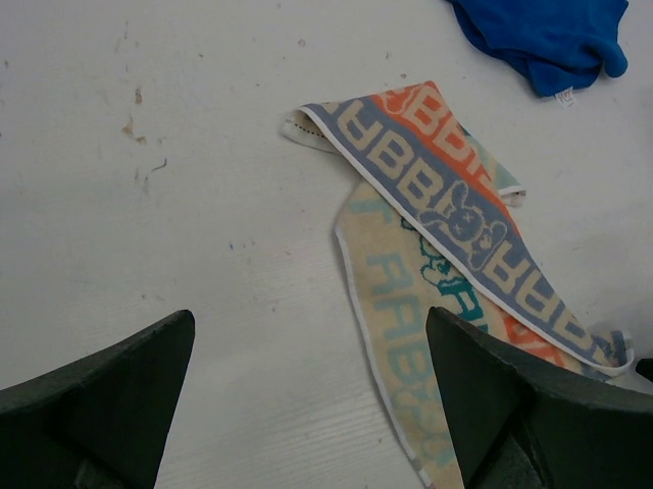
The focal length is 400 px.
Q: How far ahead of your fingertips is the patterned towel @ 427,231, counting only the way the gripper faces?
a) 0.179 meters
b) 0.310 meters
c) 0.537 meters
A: a
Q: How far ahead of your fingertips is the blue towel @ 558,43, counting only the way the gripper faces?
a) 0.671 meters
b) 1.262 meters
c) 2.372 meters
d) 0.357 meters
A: d
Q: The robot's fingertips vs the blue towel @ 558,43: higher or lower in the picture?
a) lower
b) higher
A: a
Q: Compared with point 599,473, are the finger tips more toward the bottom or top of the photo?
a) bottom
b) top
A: b
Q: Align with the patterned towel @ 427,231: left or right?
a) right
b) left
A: a
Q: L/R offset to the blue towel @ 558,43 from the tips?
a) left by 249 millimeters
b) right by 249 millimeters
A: b
